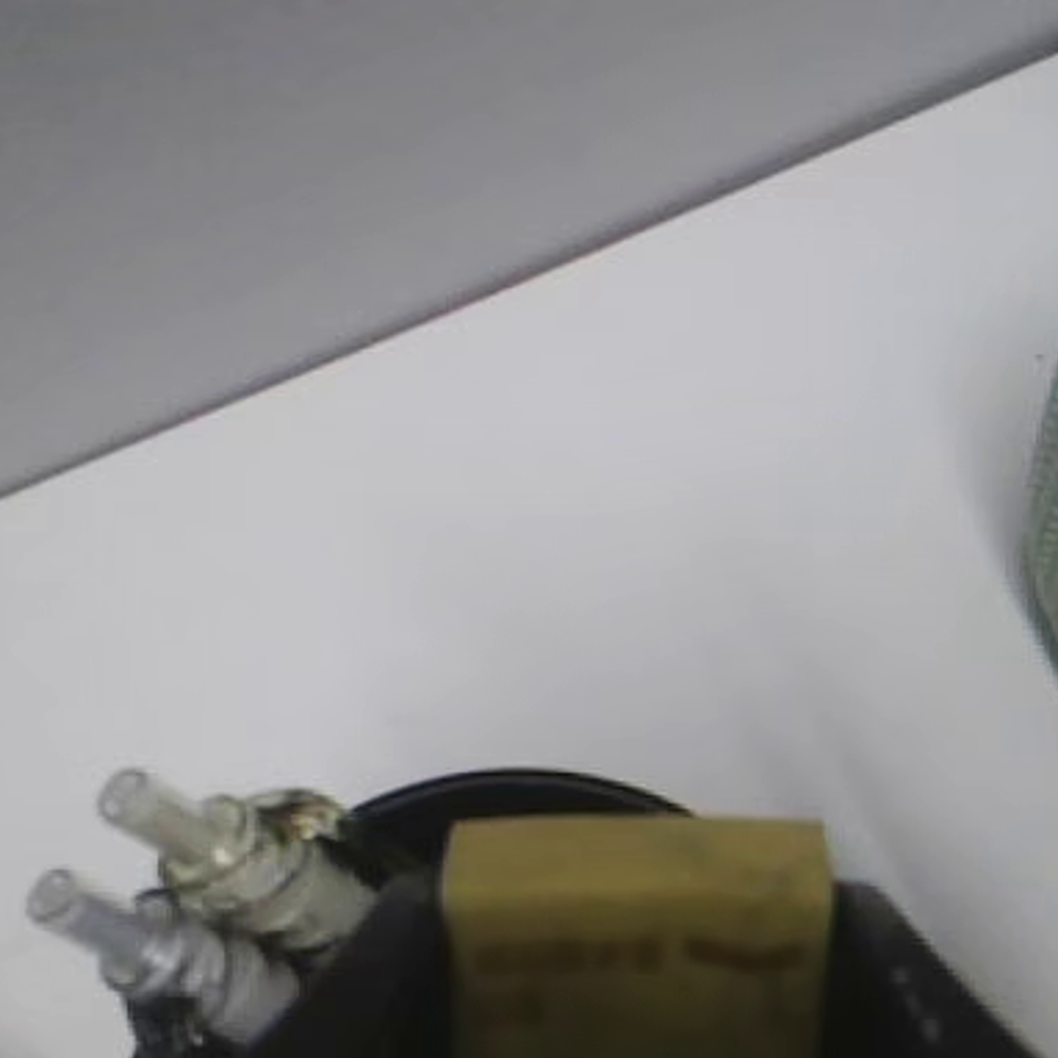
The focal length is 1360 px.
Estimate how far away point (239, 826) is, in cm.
13.2
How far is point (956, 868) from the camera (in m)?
0.255
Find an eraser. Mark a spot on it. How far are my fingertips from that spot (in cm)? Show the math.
Where the fingertips would meet: pixel (627, 970), depth ≈ 12.0 cm
Eraser: pixel (635, 956), depth ≈ 10.8 cm
Forward = object depth - fingertip depth = 10.8 - 12.0 = -1.2 cm
Right of the fingertips ≈ 0.0 cm
Down from the fingertips ≈ -0.4 cm
Distance = sqrt(forward^2 + right^2 + down^2) = sqrt((-1.2)^2 + 0.0^2 + (-0.4)^2) = 1.3 cm
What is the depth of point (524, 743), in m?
0.265
